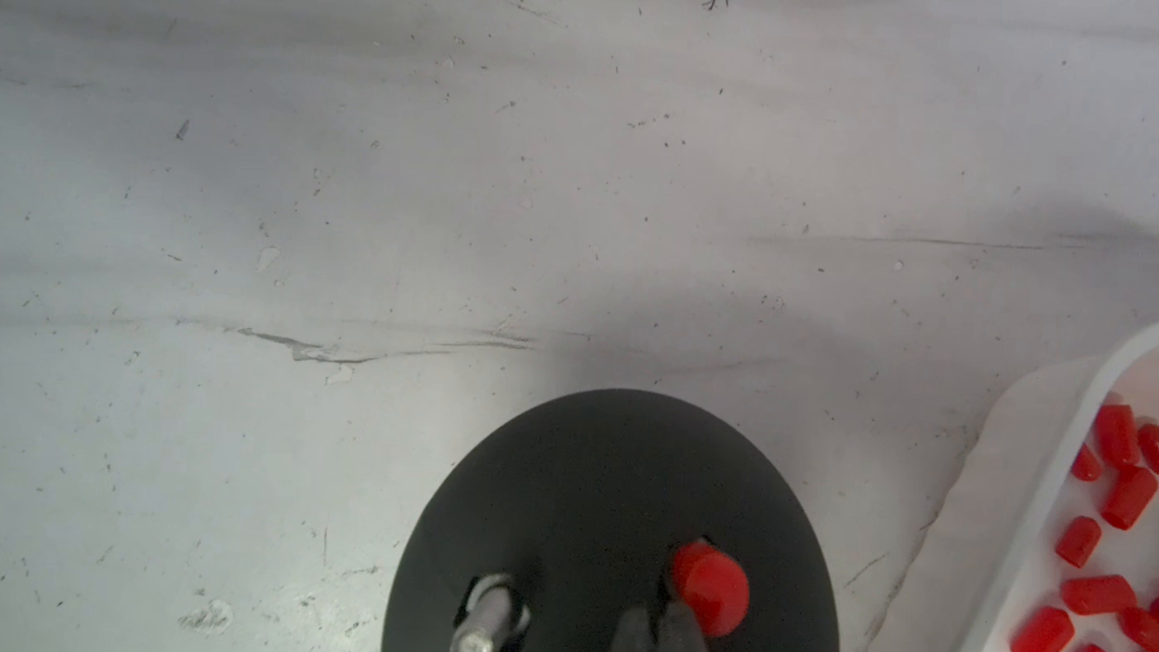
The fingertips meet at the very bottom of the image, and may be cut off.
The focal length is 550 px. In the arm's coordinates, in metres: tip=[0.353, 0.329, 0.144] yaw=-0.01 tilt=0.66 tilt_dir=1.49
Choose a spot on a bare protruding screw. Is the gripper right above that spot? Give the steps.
Bare protruding screw: pixel (486, 623)
Spot straight below the gripper: (636, 527)
Gap right in the image ≈ -0.029 m
Gap up in the image ≈ 0.002 m
Image right, in the arm's axes = (cos(yaw), sin(yaw)) = (cos(-0.01), sin(-0.01)) = (1.000, -0.010)
Image up, in the arm's axes = (-sin(yaw), cos(yaw)) = (0.010, 1.000)
Move = gap right × image right + gap up × image up = -0.029 × (1.000, -0.010) + 0.002 × (0.010, 1.000) = (-0.029, 0.002) m
New position = tip + move = (0.353, 0.329) + (-0.029, 0.002) = (0.324, 0.331) m
Distance to move = √((-0.029)² + 0.002²) = 0.029 m
Lined up (within 0.02 m)? 0.029 ≥ 0.02, so no
